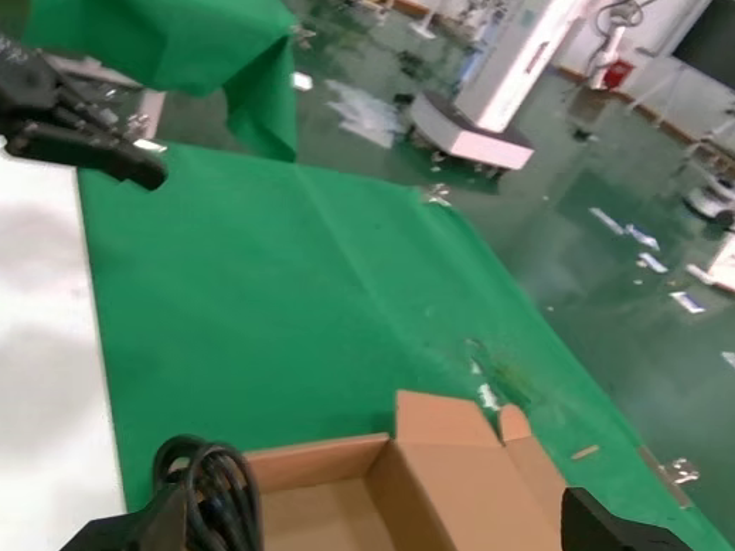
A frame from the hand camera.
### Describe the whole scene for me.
A tilted view looks over a table covered in green cloth, with an open cardboard box and a coiled black cable near the bottom edge. A dark robotic-looking arm reaches in from the upper left, above a white surface. Beyond the table is a shiny green floor with scattered bits of litter and some white equipment.

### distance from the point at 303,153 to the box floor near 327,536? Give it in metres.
2.29 meters

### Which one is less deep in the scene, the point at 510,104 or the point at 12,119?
the point at 12,119

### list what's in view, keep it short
Open cardboard box, coiled black cable, green cloth, white surface, dark gripper parts, white equipment, littered floor

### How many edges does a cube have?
12 edges

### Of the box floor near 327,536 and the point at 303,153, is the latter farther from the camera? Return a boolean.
true

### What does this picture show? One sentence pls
It's a wrist-camera style view of an open cardboard box and a black cable on a green-covered table, in a room with a green floor and white equipment.

